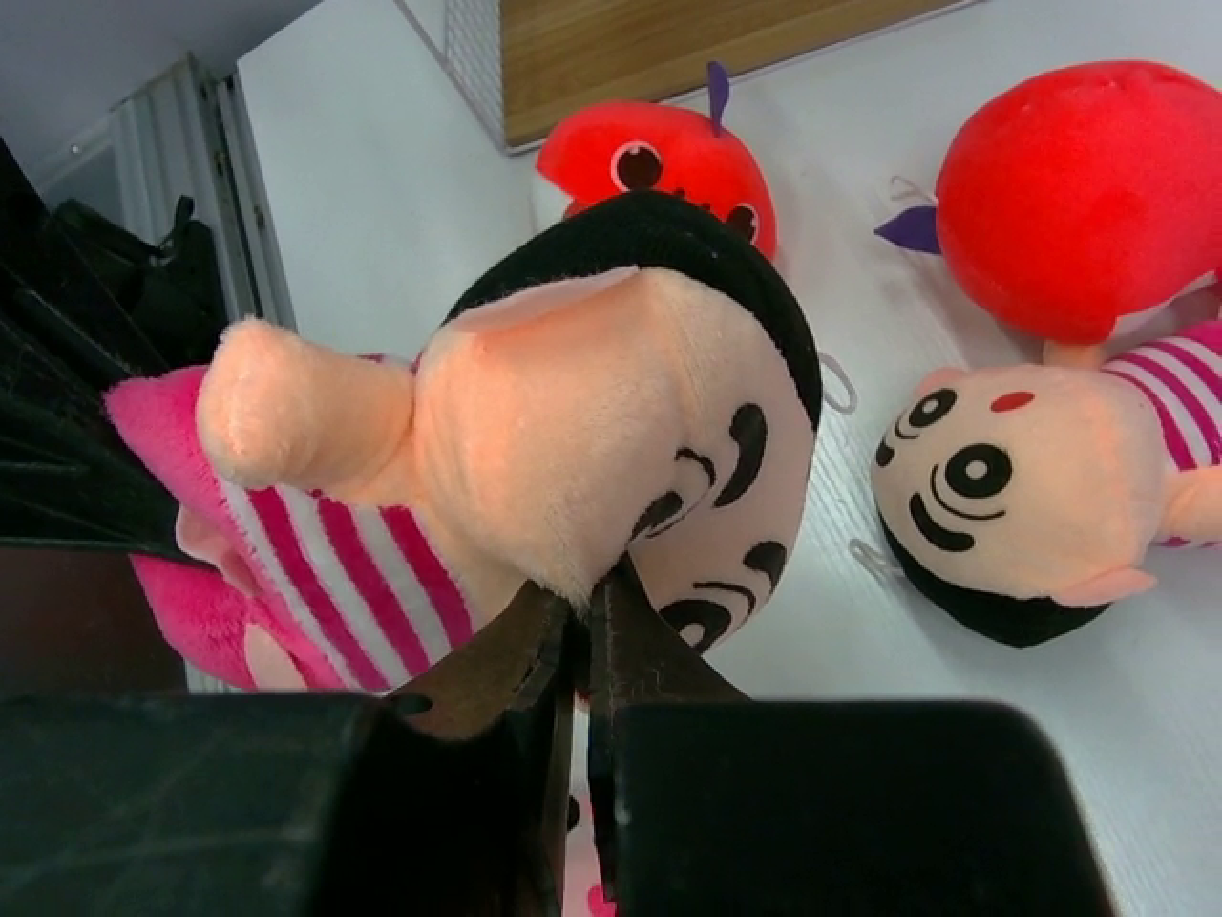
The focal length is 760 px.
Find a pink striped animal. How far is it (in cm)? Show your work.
Position in the image: (1028, 482)
Edges: (1040, 367), (1086, 621)
Apparent size = √((1086 − 1040)² + (621 − 367)²) = 258 px
Real size ≈ 9.3 cm
Depth = focal length × real size ÷ apparent size = 760 × 9.3 ÷ 258 = 27.4 cm
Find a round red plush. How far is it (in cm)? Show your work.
Position in the image: (1079, 186)
Edges: (1079, 65), (1079, 344)
Apparent size = 344 − 65 = 279 px
Real size ≈ 10.9 cm
Depth = focal length × real size ÷ apparent size = 760 × 10.9 ÷ 279 = 29.7 cm
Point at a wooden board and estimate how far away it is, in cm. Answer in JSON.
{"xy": [569, 52], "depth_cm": 48.8}
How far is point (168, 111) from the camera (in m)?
0.641
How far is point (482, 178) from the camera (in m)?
0.502
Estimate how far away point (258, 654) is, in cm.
16.7
